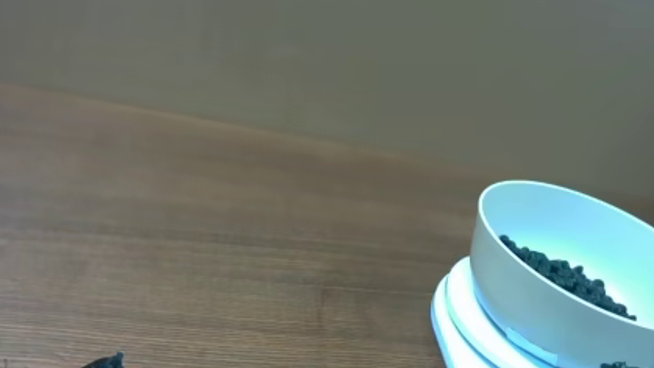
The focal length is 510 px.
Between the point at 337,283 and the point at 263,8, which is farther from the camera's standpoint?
the point at 263,8

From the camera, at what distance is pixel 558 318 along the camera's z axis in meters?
0.268

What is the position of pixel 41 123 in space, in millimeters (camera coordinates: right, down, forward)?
(-273, -57, 517)

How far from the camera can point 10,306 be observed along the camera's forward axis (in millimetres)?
314

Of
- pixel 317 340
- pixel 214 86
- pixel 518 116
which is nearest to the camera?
pixel 317 340

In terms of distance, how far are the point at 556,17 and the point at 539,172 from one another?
0.679 feet

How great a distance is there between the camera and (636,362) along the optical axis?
0.867ft

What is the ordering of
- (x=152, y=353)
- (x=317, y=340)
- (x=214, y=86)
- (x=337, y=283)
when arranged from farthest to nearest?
(x=214, y=86) > (x=337, y=283) > (x=317, y=340) > (x=152, y=353)

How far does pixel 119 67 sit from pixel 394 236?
1.163 ft

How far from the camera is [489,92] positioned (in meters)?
0.621

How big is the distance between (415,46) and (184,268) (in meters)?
0.371

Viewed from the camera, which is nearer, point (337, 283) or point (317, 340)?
point (317, 340)

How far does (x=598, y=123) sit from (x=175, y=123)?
535 mm

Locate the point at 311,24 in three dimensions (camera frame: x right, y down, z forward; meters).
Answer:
(-0.016, -0.175, 0.571)

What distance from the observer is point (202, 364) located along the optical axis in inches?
11.89

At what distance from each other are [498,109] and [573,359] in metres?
0.415

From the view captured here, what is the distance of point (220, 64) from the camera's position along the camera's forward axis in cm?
58.7

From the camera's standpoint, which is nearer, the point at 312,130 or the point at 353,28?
the point at 353,28

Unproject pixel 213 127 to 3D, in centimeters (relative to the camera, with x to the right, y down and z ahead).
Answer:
(-12.8, -6.4, 59.6)

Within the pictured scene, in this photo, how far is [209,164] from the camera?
517mm

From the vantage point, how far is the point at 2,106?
1.744 feet

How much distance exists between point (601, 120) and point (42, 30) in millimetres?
670

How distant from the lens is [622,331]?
0.824 ft
